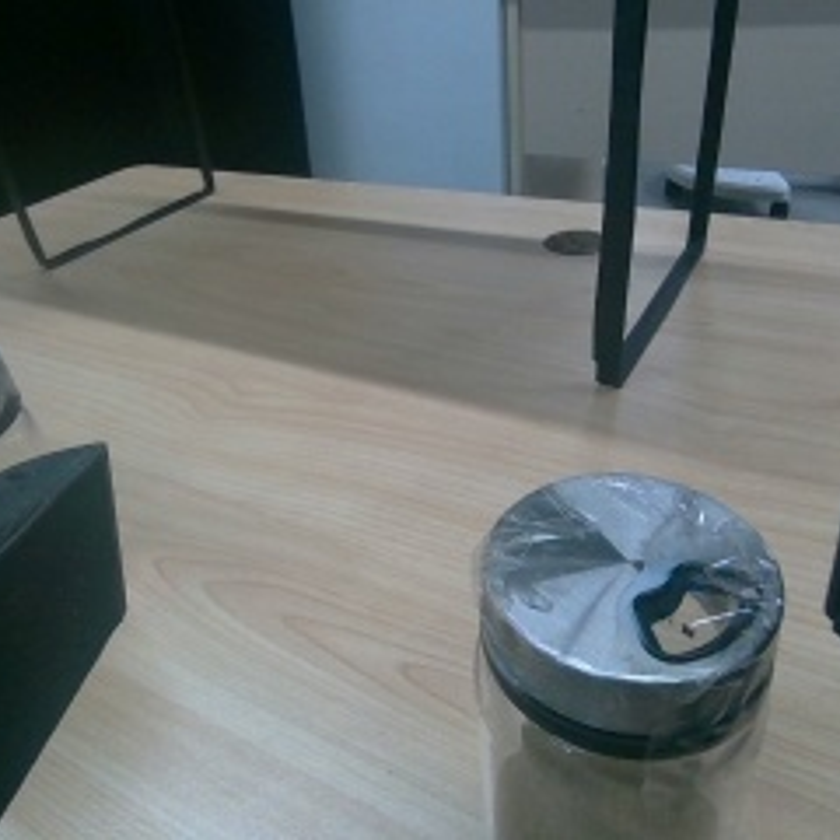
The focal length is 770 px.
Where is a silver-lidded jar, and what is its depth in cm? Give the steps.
Location: (628, 659)
Endpoints: (477, 656), (775, 656)
Apparent span = 775 - 477 = 298 px
Actual span: about 5.0 cm
Distance from the camera = focal length * actual span / apparent span = 770 * 5.0 / 298 = 12.9 cm
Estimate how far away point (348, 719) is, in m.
0.261
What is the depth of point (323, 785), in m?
0.241
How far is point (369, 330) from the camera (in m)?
0.519
